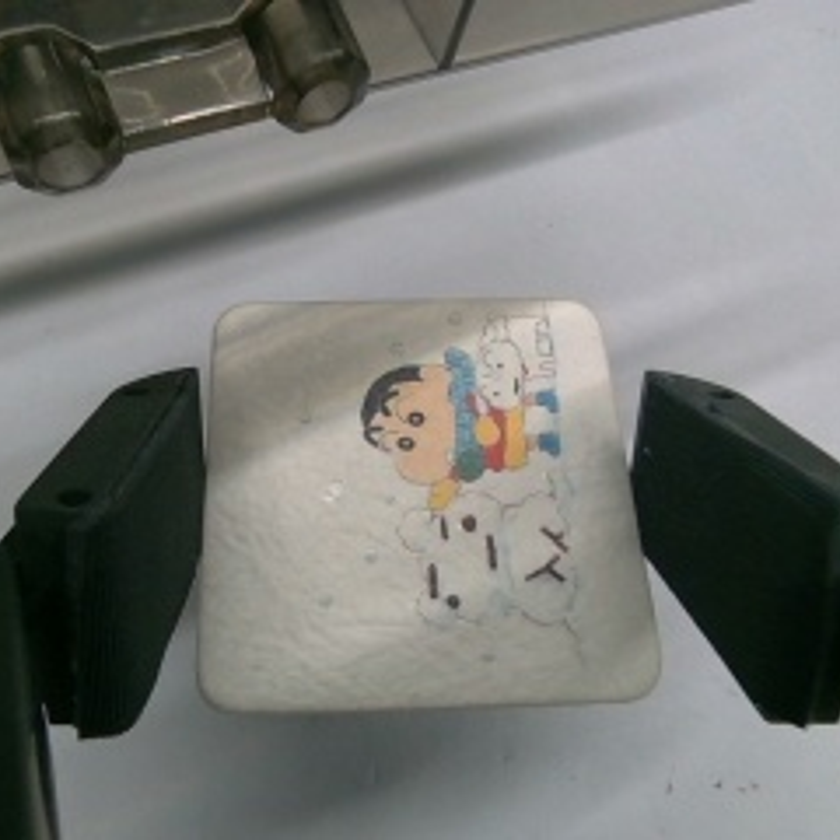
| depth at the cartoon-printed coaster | 8.8 cm |
